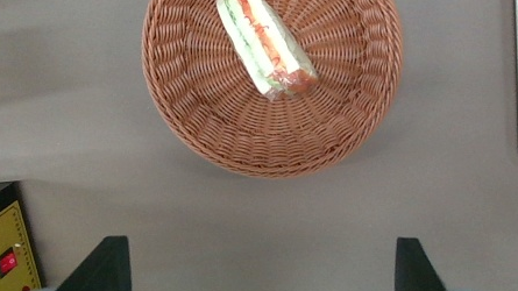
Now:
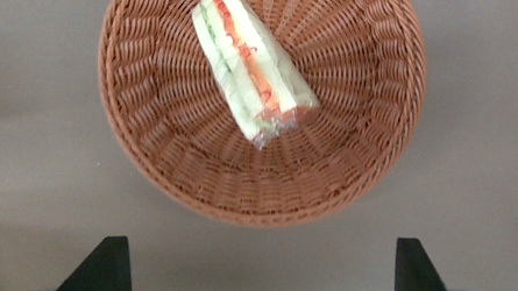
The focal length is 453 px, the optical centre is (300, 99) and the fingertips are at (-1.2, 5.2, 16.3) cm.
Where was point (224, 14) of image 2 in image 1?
[242, 2]
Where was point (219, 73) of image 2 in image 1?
[239, 46]
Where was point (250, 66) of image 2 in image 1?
[264, 40]
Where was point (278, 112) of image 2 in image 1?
[285, 73]
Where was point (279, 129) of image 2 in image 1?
[287, 87]
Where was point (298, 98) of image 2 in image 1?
[301, 65]
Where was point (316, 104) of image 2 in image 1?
[315, 75]
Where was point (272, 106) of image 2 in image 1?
[280, 69]
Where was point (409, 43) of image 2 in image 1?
[389, 26]
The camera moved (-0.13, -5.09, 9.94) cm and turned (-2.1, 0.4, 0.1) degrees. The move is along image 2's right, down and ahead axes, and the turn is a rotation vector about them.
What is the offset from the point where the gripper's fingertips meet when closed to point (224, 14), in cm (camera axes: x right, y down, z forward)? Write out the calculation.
Same point in image 1: (242, 2)
Lens distortion: small
Corrected for the turn = (242, 2) rotated by (2.1, -0.4, -0.1) degrees = (238, -16)
Shift in y = -16 - 14 = -30 px
Pixels from centre = -16 - 99 = -115 px
Depth = (focal length * move down - pixels from centre * move ahead) / shift = (453 * (-5.09) - (-115) * 9.94) / (-30) = (-2305.77 - (-1143.1)) / (-30) = -1162.67 / (-30) = 38.8 cm
Right of the camera = (x - centre x) * depth / focal length = (224 - 300) * 38.8 / 453 = -6.5 cm
Down from the camera = (y - centre y) * depth / focal length = (14 - 99) * 38.8 / 453 = -7.3 cm
Offset = (right, down, depth) - fingertips = (-6.5, -7.3, 38.8) - (-1.2, 5.2, 16.3) = (-5.3, -12.5, 22.5) cm
If I closed now, would that point be between the fingertips? no
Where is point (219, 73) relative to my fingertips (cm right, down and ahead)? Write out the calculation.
Same point in image 1: (239, 46)
Lens distortion: small
Corrected for the turn = (239, 46) rotated by (2.1, -0.4, -0.1) degrees = (235, 29)
Shift in y = 29 - 73 = -44 px
Pixels from centre = 29 - 99 = -70 px
Depth = (focal length * move down - pixels from centre * move ahead) / shift = (453 * (-5.09) - (-70) * 9.94) / (-44) = (-2305.77 - (-695.8)) / (-44) = -1609.97 / (-44) = 36.6 cm
Right of the camera = (x - centre x) * depth / focal length = (219 - 300) * 36.6 / 453 = -6.5 cm
Down from the camera = (y - centre y) * depth / focal length = (73 - 99) * 36.6 / 453 = -2.1 cm
Offset = (right, down, depth) - fingertips = (-6.5, -2.1, 36.6) - (-1.2, 5.2, 16.3) = (-5.3, -7.3, 20.3) cm
If I closed now, would that point be between the fingertips? no
